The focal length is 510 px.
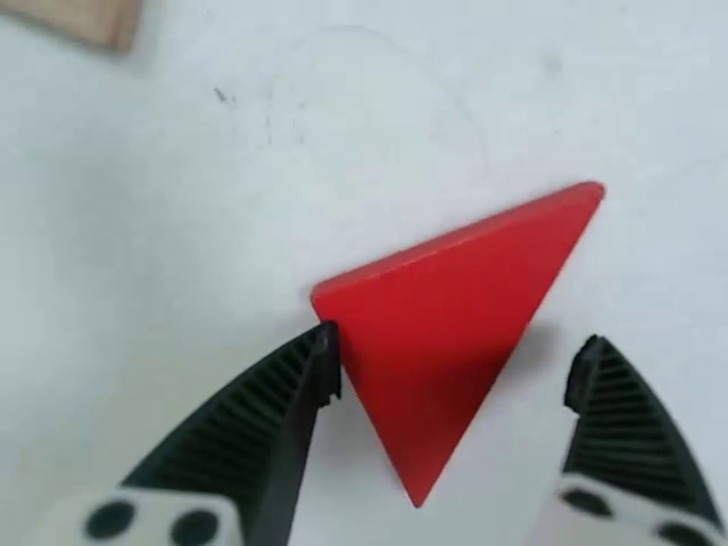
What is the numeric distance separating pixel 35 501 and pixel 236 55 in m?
0.150

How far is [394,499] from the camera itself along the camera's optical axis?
0.520 feet

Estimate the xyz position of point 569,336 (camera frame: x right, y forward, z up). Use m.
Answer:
(0.052, 0.139, -0.017)

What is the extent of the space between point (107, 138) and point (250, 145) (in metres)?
0.035

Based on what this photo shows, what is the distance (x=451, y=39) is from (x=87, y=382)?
0.134 metres

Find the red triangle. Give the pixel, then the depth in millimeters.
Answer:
(455, 286), 128 millimeters

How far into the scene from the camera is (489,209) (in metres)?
0.128

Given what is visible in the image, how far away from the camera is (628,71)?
0.117m

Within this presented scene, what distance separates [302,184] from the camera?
0.418 feet

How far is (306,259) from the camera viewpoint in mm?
134

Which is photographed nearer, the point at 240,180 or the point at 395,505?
the point at 240,180

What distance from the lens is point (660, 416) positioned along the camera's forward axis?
0.297 ft

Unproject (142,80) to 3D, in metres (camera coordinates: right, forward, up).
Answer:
(-0.055, 0.120, 0.045)

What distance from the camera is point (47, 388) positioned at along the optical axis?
5.80 inches

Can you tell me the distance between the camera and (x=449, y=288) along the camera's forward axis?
129 mm

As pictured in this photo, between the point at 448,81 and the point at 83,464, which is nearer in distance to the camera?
the point at 448,81

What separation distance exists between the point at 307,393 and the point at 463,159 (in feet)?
0.215

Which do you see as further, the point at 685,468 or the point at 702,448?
the point at 702,448
